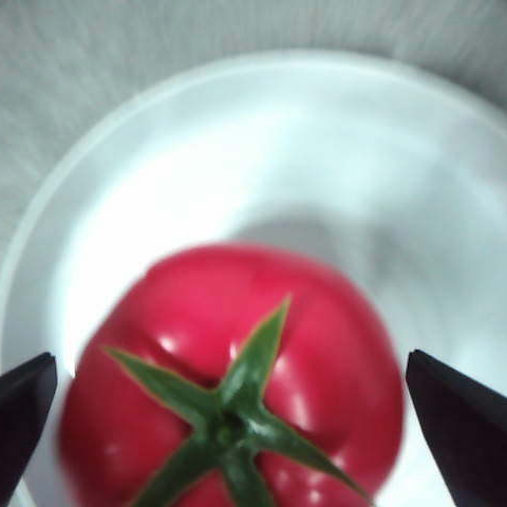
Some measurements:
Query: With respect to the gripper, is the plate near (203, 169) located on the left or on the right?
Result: left
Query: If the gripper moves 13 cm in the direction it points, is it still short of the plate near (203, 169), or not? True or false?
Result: False.
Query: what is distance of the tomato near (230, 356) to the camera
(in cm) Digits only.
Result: 10
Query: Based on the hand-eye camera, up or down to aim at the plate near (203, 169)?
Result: up
